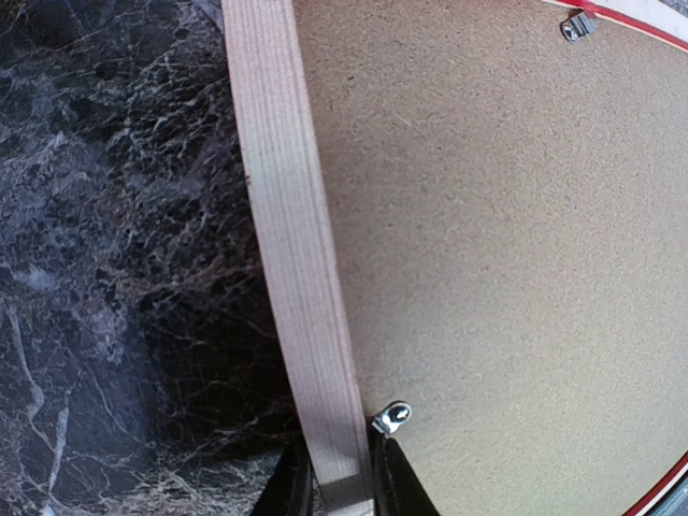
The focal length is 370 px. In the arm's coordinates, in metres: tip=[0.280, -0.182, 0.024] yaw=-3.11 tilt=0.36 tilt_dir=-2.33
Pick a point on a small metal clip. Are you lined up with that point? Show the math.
Small metal clip: pixel (398, 413)
Spot straight below the gripper: (343, 455)
Offset right in the picture ≈ 0.018 m
Offset up in the picture ≈ 0.007 m
Picture right, in the arm's axes = (cos(yaw), sin(yaw)) = (cos(-3.11), sin(-3.11)) = (-1.000, -0.032)
Picture up, in the arm's axes = (-sin(yaw), cos(yaw)) = (0.032, -1.000)
Move = offset right * picture right + offset up * picture up = 0.018 * (-1.000, -0.032) + 0.007 * (0.032, -1.000) = (-0.018, -0.008) m
Goal = tip + move = (0.280, -0.182) + (-0.018, -0.008) = (0.262, -0.190) m
Length of the move = sqrt((-0.018)^2 + (-0.008)^2) = 0.01970 m
Lined up (within 0.02 m)? 0.01970 < 0.02, so yes
